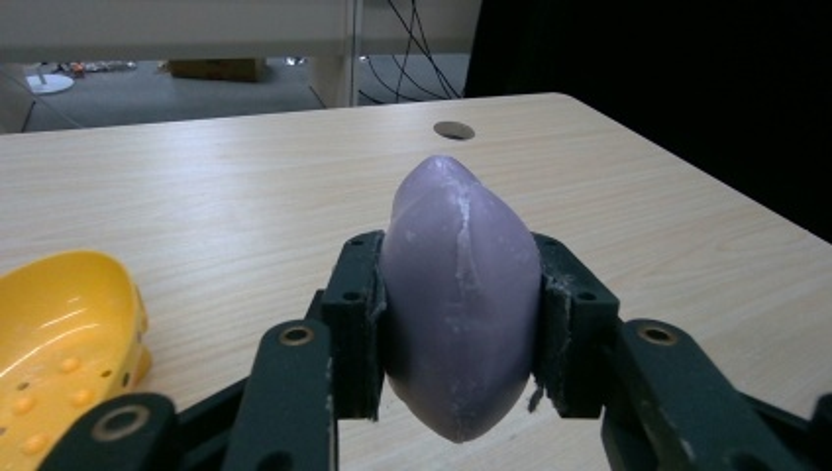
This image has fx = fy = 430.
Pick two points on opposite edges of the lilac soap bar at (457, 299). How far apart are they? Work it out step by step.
Physical size: about 2.8 cm
Edge pixels: (388, 292), (536, 307)
Apparent size = sqrt((536 - 388)^2 + (307 - 292)^2) = 149 px
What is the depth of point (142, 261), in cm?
28.6
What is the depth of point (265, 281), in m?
0.287
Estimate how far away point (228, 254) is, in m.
0.303
